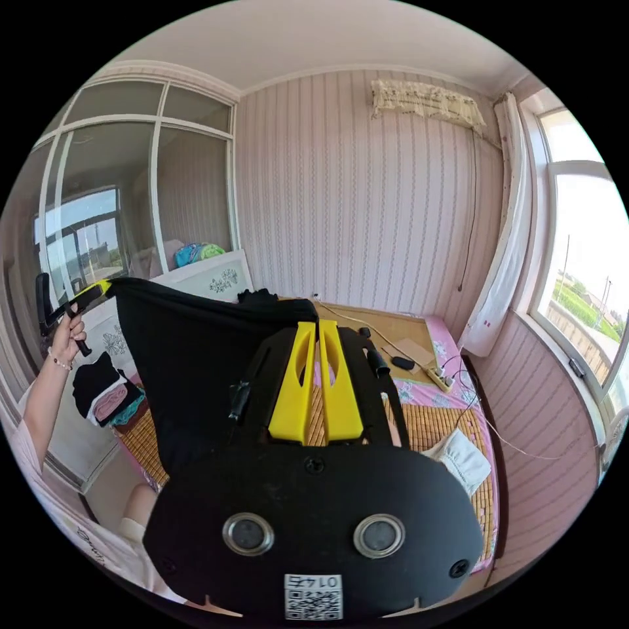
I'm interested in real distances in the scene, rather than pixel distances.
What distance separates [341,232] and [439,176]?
1054 mm

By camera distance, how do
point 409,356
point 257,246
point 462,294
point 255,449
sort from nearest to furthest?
point 255,449, point 409,356, point 462,294, point 257,246

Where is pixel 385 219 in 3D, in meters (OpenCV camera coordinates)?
(0.604, -0.884, 1.396)

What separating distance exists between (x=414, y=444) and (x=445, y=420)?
0.257 metres

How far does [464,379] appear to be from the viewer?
943 millimetres

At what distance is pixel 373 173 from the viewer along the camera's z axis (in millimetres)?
1226

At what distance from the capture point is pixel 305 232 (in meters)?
1.658

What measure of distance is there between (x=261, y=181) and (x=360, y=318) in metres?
1.680

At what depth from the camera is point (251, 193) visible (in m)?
1.586

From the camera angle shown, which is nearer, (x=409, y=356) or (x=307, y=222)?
(x=409, y=356)

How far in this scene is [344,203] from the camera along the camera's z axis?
142.9 cm

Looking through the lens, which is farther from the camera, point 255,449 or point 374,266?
point 374,266

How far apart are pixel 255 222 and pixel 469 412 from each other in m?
2.380

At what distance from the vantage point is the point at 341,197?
55.49 inches

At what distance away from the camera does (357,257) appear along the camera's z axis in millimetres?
1633

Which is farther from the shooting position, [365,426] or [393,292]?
[393,292]

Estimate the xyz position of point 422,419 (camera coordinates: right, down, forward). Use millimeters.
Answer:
(536, 494, 755)

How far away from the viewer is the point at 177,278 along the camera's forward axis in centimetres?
124.7

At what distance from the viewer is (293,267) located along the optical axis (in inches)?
73.61

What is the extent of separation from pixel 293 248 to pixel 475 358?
7.131 feet

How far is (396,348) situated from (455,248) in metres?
1.088

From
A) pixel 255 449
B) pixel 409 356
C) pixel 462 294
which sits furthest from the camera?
pixel 462 294

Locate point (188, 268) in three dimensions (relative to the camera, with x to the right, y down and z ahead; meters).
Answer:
(-1.102, -0.447, 1.331)
